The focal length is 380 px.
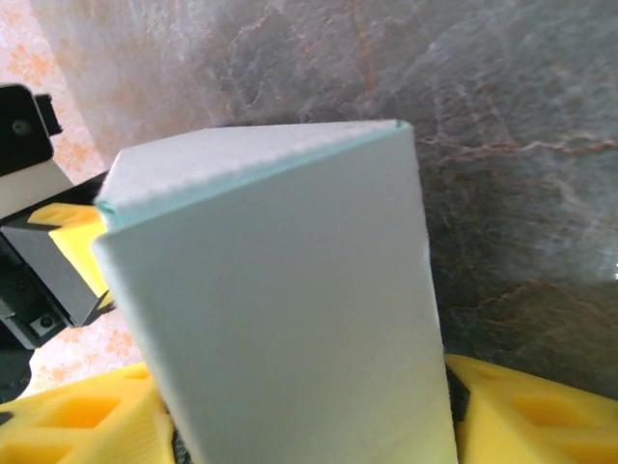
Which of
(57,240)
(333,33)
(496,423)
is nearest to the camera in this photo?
(496,423)

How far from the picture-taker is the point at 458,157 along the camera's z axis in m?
0.077

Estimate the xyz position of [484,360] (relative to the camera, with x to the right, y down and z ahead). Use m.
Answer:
(0.043, 0.033, 0.094)

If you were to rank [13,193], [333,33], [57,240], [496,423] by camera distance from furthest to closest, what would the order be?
1. [13,193]
2. [57,240]
3. [333,33]
4. [496,423]

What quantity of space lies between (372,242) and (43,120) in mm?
224

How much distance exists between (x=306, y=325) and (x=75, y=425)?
0.160 feet

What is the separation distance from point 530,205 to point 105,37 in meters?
0.300

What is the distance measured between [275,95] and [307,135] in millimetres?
62

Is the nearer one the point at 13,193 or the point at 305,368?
the point at 305,368

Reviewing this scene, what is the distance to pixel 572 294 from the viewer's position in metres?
0.069

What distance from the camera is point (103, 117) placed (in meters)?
0.412

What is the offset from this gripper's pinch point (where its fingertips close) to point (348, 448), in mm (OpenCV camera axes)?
(6, 6, -24)

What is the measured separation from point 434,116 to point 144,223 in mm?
59

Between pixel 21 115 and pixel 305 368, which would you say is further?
pixel 21 115

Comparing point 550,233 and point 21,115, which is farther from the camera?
point 21,115

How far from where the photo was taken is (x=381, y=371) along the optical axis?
6.9cm

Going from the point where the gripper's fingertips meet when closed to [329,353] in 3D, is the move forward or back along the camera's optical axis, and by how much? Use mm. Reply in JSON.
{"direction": "back", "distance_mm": 30}

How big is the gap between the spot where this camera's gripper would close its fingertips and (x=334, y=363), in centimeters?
3.1

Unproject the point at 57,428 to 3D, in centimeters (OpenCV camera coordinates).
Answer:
(-4.0, 3.1, 5.9)

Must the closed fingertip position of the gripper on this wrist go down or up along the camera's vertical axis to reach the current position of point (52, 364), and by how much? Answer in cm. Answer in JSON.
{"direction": "down", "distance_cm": 20.8}

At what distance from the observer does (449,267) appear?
91 millimetres

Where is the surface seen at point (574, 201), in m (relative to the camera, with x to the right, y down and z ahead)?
(0.044, -0.005, 0.062)

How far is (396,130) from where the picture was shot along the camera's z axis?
0.061m

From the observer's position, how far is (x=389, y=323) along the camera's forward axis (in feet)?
0.222

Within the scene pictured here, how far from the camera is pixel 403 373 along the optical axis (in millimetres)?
71

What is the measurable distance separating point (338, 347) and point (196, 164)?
3.9cm

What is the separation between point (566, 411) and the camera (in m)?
0.067
